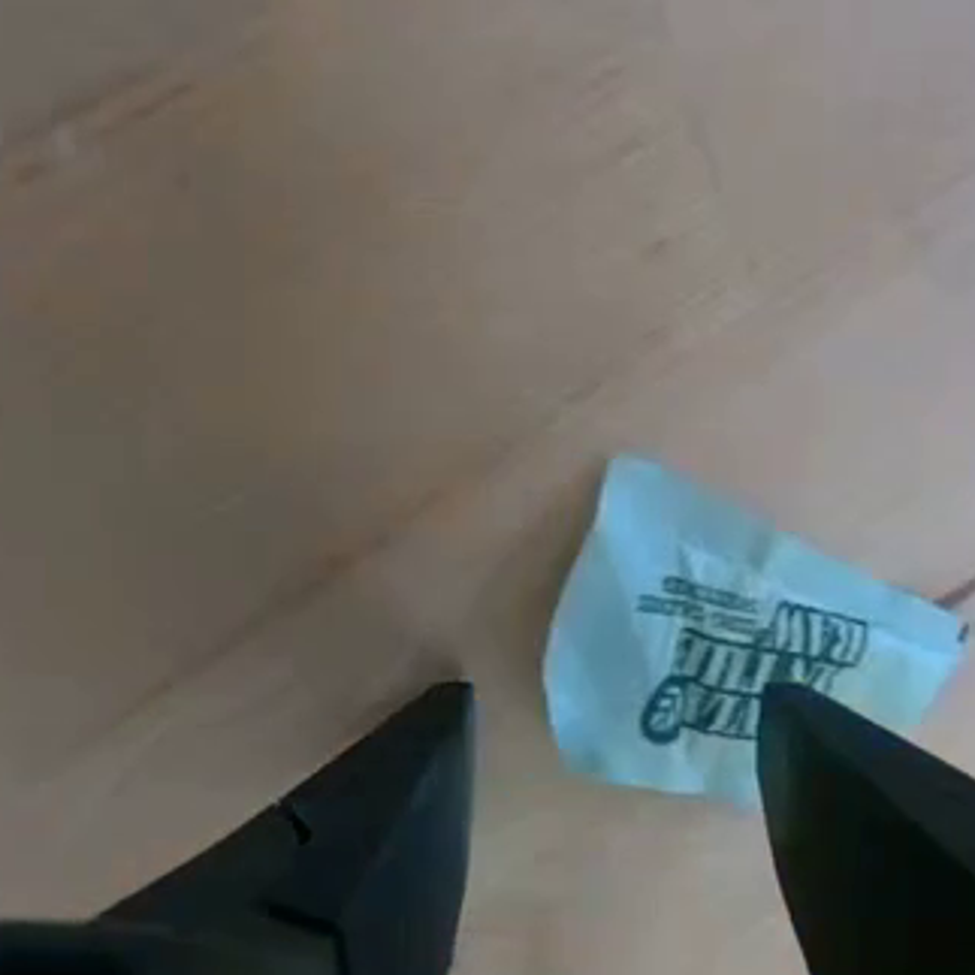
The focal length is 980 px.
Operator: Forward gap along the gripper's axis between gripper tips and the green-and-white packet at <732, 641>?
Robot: ~1.0 centimetres.
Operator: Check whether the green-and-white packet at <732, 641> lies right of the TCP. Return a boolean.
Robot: True
